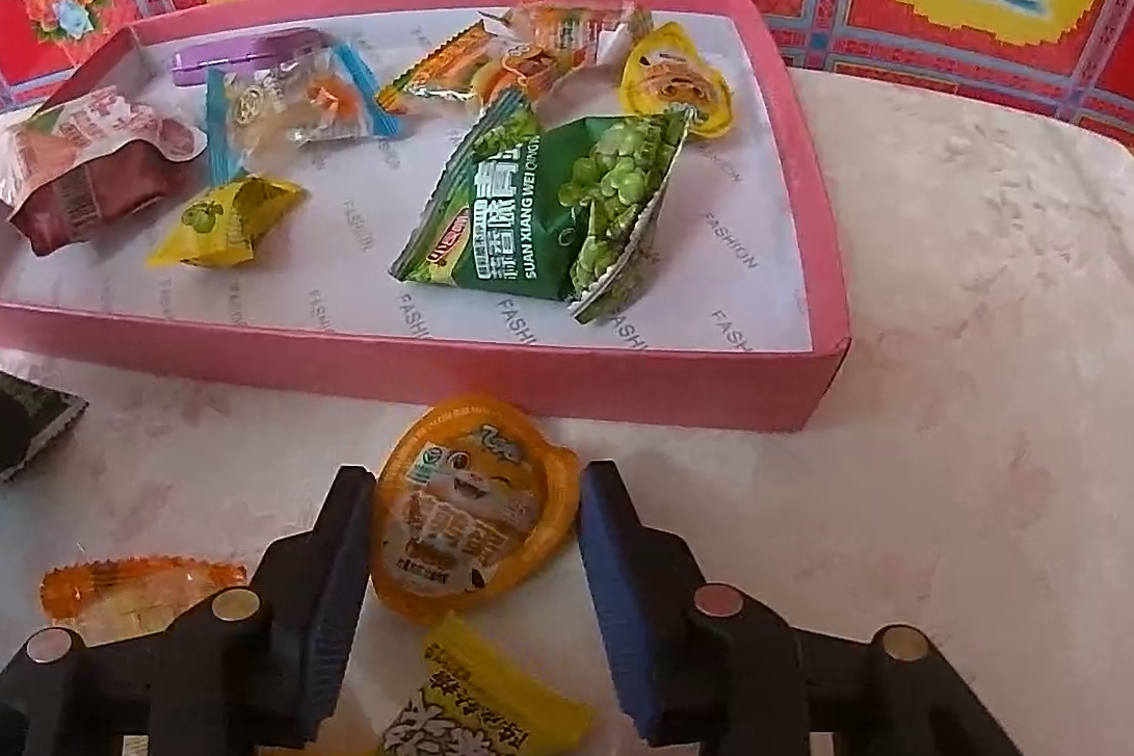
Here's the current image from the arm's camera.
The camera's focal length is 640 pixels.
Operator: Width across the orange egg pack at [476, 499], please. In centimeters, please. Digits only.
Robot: 3.4
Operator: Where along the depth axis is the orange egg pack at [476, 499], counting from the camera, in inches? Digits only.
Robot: 4.5
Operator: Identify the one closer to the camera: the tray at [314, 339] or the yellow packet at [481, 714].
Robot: yellow packet
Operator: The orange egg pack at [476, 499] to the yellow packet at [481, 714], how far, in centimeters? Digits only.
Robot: 3.9
